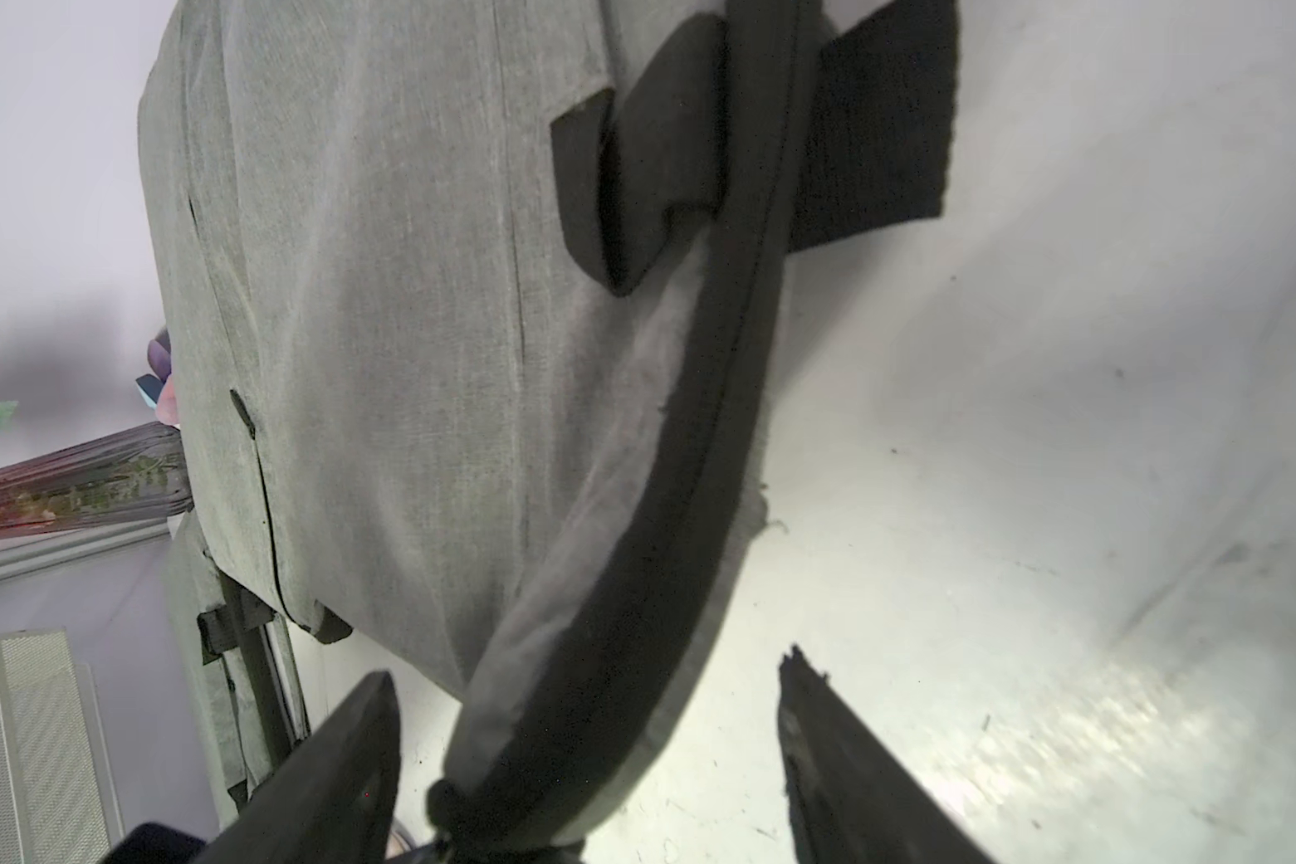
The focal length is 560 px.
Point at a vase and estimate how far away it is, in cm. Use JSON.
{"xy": [118, 480], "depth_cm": 60.4}
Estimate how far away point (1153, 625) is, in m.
0.106
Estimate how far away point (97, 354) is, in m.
0.633
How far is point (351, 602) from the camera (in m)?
0.277
